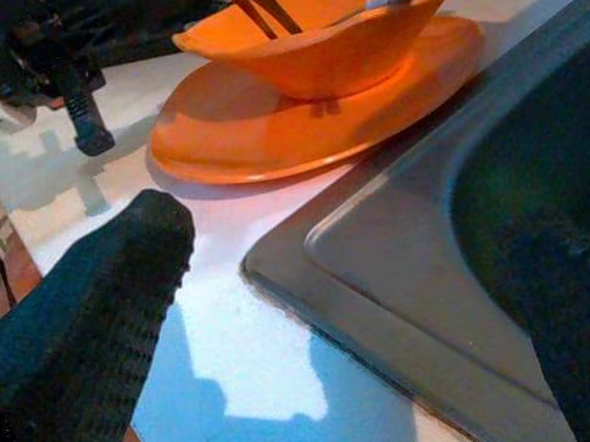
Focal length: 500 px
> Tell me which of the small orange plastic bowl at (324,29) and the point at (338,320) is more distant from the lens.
small orange plastic bowl at (324,29)
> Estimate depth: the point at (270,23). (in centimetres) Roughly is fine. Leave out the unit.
32
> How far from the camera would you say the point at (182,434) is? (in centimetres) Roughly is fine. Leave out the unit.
17
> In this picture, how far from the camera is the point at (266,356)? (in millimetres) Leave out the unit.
178
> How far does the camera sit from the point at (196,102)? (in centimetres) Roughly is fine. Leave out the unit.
36
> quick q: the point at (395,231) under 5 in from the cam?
No.
